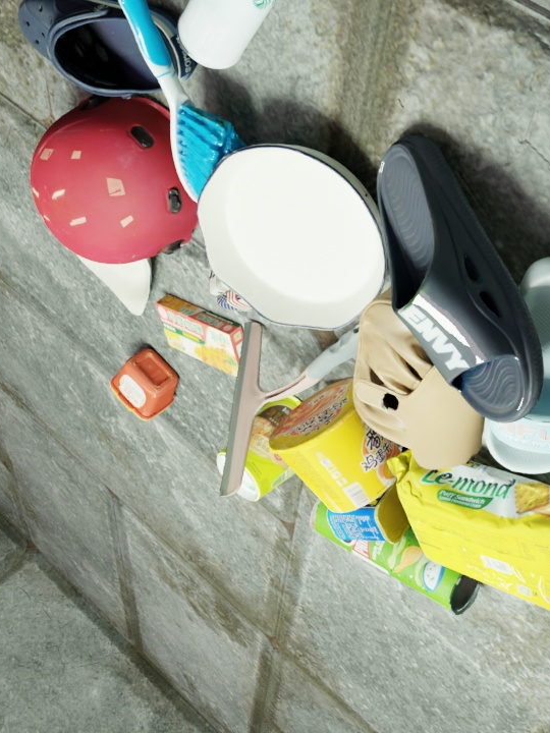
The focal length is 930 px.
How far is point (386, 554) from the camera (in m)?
1.182
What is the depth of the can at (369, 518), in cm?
112.9
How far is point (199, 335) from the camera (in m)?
1.277
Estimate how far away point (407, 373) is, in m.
0.884
